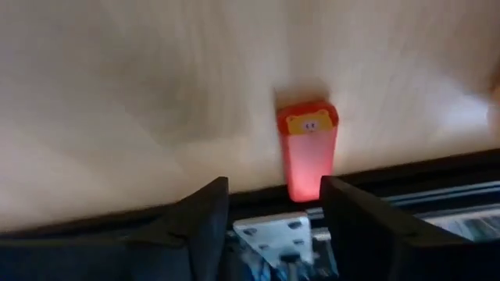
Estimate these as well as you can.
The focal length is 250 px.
To grasp the red block near (306,152), the gripper must open about 2 cm.
The red block near (306,152) appears at a camera distance of 11 cm.
